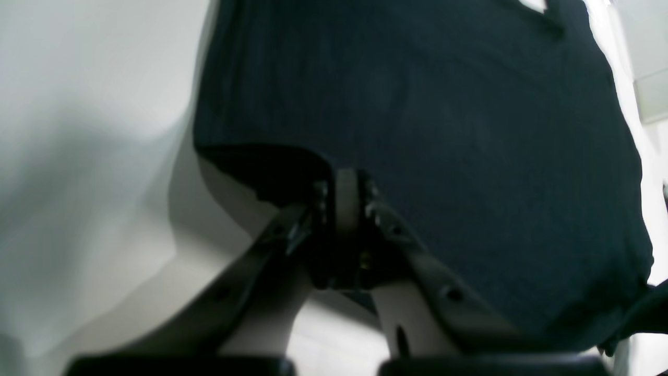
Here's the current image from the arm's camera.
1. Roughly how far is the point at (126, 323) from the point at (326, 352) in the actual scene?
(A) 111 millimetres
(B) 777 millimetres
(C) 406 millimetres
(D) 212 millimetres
(A) 111 millimetres
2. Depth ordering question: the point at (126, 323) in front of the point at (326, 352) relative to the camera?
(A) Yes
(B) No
(A) Yes
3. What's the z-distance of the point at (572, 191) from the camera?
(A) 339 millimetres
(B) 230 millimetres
(A) 339 millimetres
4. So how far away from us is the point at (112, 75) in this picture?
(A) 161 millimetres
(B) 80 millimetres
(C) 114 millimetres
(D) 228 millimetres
(A) 161 millimetres
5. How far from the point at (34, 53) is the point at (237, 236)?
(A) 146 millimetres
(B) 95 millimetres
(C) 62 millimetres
(A) 146 millimetres
